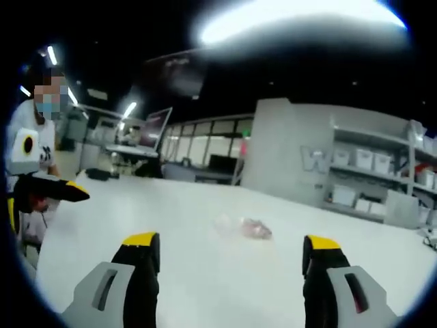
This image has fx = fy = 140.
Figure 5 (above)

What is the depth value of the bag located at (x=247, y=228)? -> around 33.6 centimeters
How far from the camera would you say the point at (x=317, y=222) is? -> around 51.3 centimeters
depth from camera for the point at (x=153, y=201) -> around 39.3 centimeters
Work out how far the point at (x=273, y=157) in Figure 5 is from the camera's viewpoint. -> around 267.9 centimeters
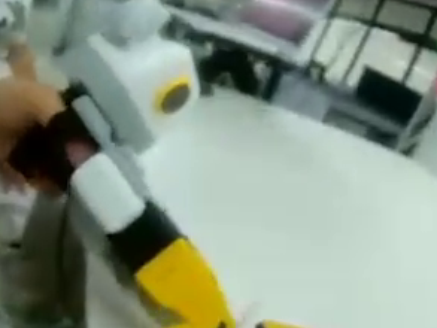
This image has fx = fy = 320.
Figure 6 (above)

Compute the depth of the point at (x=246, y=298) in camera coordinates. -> around 19.5 centimeters
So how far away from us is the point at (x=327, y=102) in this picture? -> around 217.8 centimeters
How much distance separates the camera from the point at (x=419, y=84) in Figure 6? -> around 297.5 centimeters
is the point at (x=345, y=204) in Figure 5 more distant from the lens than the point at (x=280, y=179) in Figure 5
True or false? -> false
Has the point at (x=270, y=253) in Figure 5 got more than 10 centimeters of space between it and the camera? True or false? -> true
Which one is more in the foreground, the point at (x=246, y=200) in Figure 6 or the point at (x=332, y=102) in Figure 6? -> the point at (x=246, y=200) in Figure 6
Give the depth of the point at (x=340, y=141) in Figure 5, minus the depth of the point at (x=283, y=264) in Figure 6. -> 165.9 centimeters
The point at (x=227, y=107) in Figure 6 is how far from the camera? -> around 58.4 centimeters
